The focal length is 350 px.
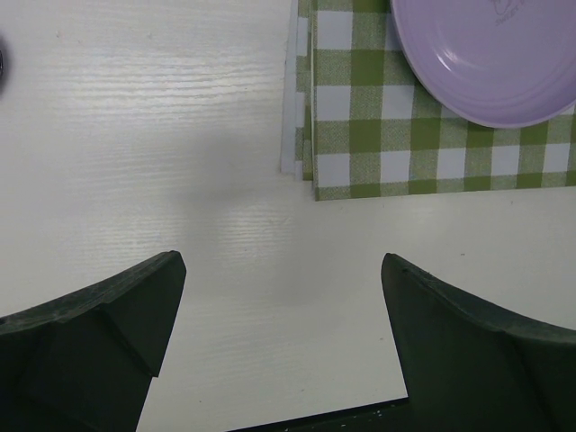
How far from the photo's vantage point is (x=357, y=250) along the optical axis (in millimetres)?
288

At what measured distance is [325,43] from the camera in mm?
241

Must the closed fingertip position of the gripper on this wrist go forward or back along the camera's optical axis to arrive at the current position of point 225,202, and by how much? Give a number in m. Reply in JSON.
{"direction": "forward", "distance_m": 0.107}

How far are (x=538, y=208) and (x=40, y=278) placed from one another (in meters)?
0.41

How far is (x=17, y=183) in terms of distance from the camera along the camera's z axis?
0.23m

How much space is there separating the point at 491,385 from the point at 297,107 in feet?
0.71

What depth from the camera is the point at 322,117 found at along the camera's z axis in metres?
0.25

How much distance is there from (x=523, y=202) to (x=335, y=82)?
202 mm

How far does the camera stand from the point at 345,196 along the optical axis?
0.27 meters

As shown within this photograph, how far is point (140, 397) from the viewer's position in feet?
0.36

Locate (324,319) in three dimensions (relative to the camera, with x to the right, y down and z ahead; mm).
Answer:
(28, 84, 299)

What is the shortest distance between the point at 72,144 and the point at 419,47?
246 millimetres

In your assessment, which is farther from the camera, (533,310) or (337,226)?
(533,310)

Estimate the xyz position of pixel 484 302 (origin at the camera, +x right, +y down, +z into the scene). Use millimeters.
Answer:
(50, 22, 91)

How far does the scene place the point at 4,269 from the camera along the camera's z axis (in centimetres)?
23.7

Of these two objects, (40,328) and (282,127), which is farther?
(282,127)

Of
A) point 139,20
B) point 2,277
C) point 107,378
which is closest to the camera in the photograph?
point 107,378

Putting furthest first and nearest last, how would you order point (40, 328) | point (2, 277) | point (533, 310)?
point (533, 310), point (2, 277), point (40, 328)

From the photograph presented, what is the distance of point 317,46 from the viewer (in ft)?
0.79

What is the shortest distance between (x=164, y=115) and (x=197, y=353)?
184 mm

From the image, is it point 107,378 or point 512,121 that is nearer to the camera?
point 107,378

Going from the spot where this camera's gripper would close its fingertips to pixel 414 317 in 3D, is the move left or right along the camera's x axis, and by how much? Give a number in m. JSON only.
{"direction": "right", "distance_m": 0.042}

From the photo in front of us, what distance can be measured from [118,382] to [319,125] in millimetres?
205

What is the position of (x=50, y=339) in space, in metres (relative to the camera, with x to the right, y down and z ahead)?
(-0.048, 0.024, 0.069)

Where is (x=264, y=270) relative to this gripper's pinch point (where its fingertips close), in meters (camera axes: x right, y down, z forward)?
(-0.017, 0.024, 0.127)

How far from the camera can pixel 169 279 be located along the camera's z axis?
133 millimetres

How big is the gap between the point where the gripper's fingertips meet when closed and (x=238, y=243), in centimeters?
12.2
